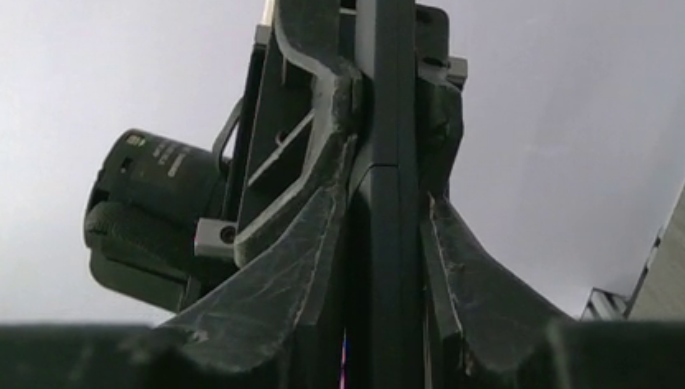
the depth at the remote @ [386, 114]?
142 mm
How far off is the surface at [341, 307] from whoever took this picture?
124 mm
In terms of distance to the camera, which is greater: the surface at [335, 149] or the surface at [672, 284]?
the surface at [672, 284]
